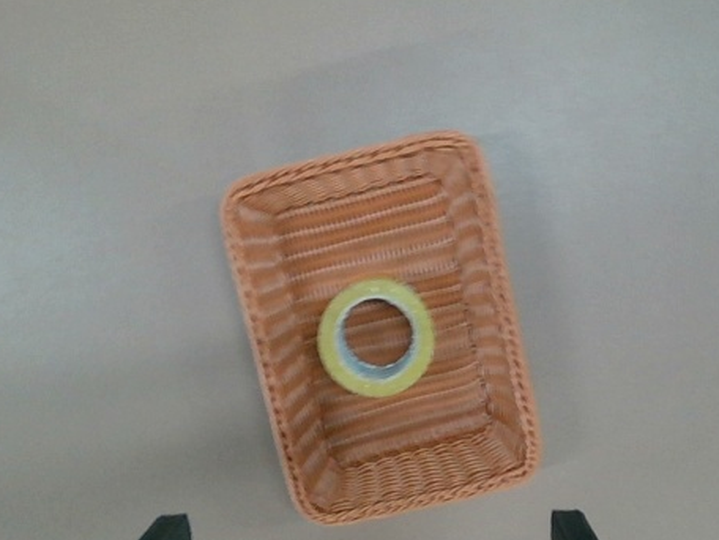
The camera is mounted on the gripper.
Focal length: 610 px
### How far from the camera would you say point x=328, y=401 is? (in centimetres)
63.5 centimetres

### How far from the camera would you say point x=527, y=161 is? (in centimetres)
60.1 centimetres

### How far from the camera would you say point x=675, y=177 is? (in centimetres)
58.8 centimetres

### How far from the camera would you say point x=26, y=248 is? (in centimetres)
65.4 centimetres

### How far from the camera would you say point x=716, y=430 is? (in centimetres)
60.1 centimetres

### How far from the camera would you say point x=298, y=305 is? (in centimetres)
62.9 centimetres

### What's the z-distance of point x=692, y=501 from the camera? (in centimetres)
60.9 centimetres

